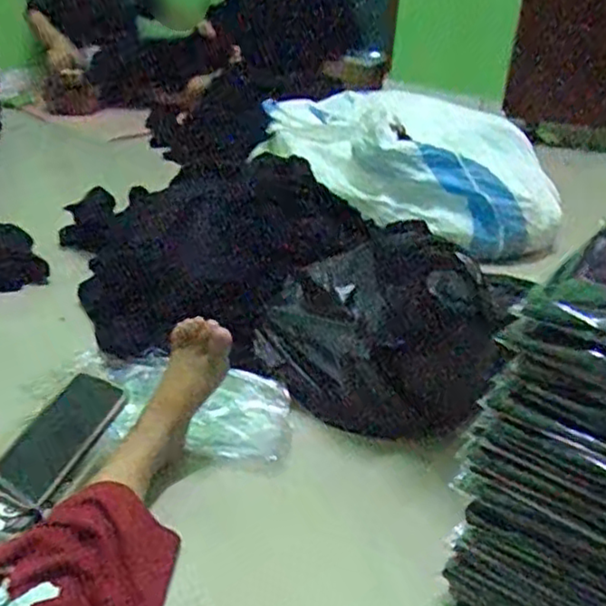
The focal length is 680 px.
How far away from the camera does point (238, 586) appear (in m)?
0.70

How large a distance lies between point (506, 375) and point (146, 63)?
2184 millimetres

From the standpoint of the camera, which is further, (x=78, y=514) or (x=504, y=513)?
(x=78, y=514)

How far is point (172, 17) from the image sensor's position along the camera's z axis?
8.232 feet

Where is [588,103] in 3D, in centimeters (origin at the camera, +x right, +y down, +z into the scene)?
(92.5, -64.6, 219.5)

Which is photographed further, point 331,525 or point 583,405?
point 331,525

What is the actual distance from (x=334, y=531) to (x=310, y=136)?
1.06 metres

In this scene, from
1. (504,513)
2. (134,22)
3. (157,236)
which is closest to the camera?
(504,513)

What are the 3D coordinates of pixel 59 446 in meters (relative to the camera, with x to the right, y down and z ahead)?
(-0.274, 0.161, 0.761)

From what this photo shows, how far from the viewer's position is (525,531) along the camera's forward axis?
0.57 metres

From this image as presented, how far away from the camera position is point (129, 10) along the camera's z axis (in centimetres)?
228.1

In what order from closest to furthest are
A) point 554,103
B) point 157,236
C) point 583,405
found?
point 583,405 → point 157,236 → point 554,103

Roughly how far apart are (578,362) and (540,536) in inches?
6.62

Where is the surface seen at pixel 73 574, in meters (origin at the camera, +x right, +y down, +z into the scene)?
(-0.203, 0.241, 0.600)

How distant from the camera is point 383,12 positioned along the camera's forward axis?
8.181ft

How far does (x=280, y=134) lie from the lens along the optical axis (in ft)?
5.33

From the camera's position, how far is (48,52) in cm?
214.7

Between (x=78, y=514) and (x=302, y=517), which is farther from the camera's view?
(x=302, y=517)

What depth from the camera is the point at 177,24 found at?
2625 mm

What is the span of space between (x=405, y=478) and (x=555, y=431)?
299 millimetres

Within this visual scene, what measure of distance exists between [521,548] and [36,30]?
6.845ft

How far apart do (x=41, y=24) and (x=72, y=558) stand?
193.2 centimetres

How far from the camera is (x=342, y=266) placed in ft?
3.01
